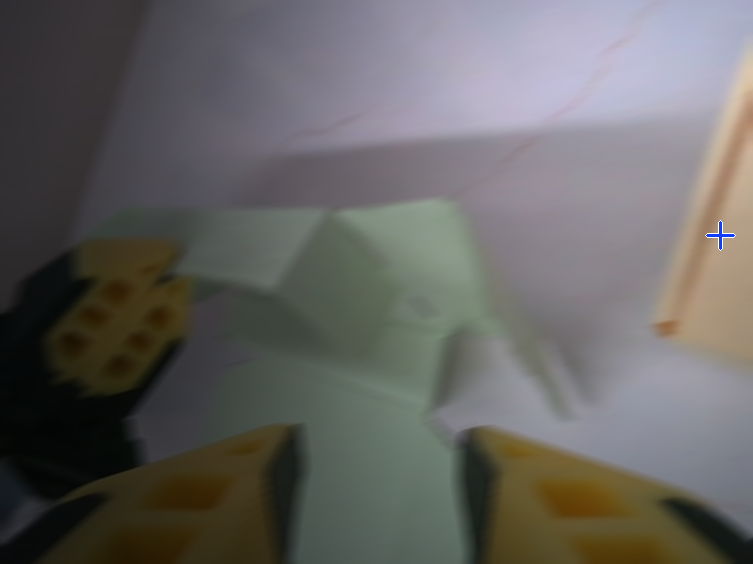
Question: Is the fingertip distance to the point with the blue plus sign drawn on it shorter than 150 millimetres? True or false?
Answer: true

